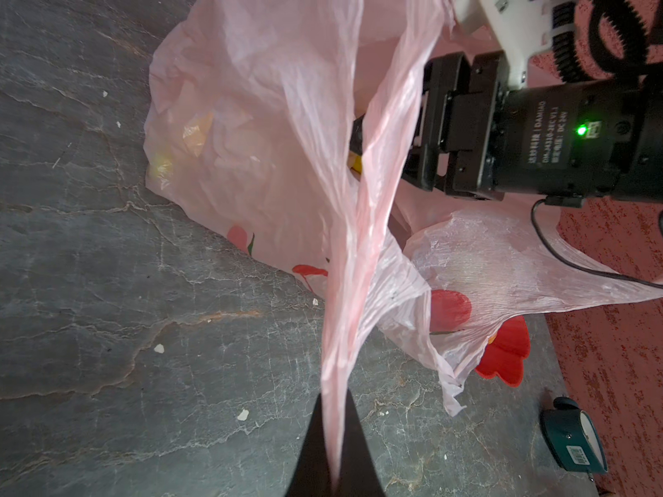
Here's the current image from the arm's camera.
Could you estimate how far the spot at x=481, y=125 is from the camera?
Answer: 5.7 inches
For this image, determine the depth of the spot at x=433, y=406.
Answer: 13.7 inches
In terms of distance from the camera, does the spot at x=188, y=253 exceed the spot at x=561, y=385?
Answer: no
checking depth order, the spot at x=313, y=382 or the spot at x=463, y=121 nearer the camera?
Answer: the spot at x=463, y=121
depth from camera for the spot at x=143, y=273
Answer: 8.5 inches
